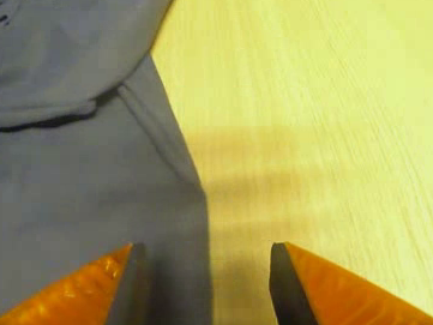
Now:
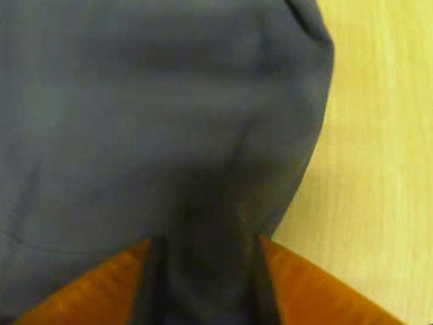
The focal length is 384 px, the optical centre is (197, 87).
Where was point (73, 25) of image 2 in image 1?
[2, 210]
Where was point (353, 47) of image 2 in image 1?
[227, 190]
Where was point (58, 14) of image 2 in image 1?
out of view
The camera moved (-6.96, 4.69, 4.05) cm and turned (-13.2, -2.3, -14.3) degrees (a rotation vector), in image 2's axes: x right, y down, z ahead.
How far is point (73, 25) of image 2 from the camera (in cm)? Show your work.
Match in image 1: (2, 210)
Lens distortion: too large to triangulate
Depth by eye ≈ 21.2 cm
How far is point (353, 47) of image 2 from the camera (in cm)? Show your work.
Match in image 1: (227, 190)
Lens distortion: too large to triangulate
Depth by eye ≈ 20.0 cm
